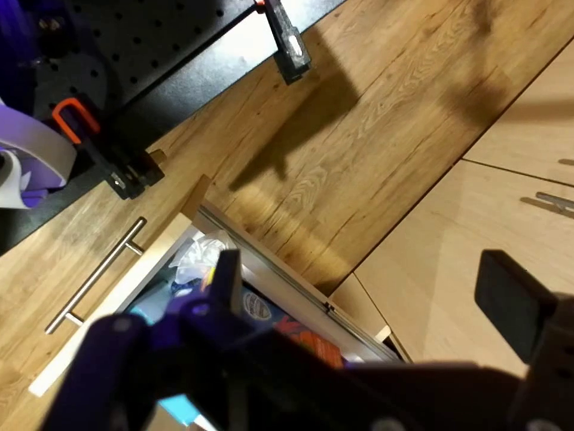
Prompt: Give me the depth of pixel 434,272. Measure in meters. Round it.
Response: Its depth is about 0.95 m.

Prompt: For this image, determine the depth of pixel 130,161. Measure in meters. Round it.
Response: Around 0.46 m.

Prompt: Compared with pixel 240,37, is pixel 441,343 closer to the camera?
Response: no

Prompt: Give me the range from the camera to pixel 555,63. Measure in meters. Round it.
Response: It's roughly 1.20 m from the lens.

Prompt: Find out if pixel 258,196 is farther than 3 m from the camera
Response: no

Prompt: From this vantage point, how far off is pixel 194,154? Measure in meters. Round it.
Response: The camera is 1.23 m from pixel 194,154.

